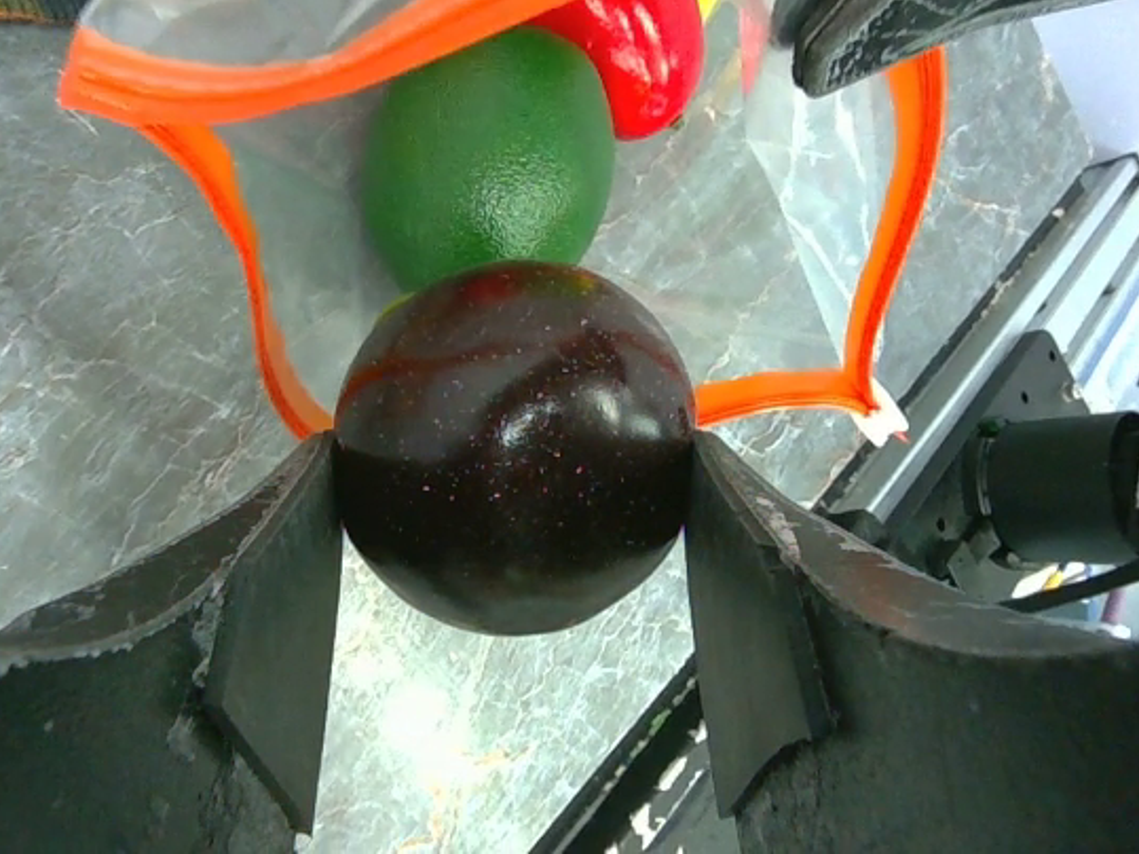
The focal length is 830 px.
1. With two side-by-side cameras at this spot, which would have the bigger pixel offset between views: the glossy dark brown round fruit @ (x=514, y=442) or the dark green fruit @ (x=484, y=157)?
the glossy dark brown round fruit
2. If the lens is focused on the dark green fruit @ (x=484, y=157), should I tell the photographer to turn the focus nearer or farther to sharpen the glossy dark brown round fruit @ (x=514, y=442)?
nearer
